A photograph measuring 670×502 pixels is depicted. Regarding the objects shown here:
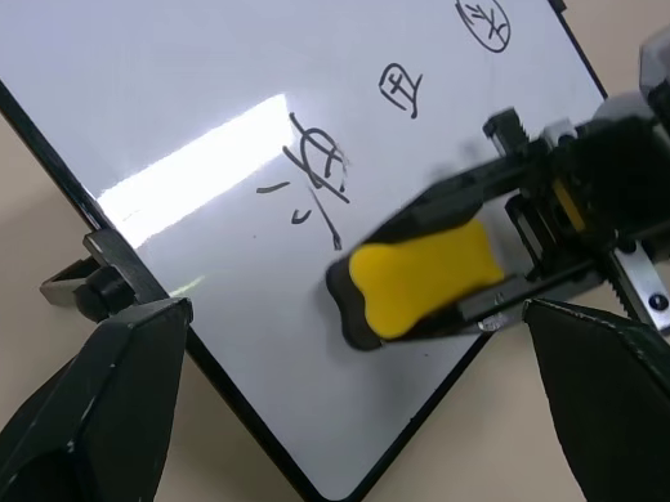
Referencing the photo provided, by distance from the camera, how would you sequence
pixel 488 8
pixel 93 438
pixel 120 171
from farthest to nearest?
pixel 488 8 → pixel 120 171 → pixel 93 438

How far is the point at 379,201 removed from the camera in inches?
7.85

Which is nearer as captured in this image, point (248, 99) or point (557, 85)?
point (248, 99)

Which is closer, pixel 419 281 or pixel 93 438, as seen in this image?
pixel 93 438

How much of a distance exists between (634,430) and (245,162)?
136 mm

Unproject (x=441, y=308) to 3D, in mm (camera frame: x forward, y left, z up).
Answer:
(168, -35, -19)

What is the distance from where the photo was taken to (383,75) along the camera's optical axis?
214 mm

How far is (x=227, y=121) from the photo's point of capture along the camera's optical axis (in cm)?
17.2

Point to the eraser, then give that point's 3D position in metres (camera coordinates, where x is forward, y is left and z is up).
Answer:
(421, 277), at (0.170, -0.029, -0.009)

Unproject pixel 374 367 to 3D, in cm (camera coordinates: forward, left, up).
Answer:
(18.2, -1.4, -4.2)

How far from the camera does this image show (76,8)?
152 mm

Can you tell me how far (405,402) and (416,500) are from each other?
33mm

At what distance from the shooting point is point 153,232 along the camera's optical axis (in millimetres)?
151

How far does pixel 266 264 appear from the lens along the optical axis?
0.553 ft

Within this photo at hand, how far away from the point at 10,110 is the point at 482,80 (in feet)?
0.650

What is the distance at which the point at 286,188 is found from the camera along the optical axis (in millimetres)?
179

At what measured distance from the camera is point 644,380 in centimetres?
7.0

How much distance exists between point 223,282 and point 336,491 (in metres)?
0.078
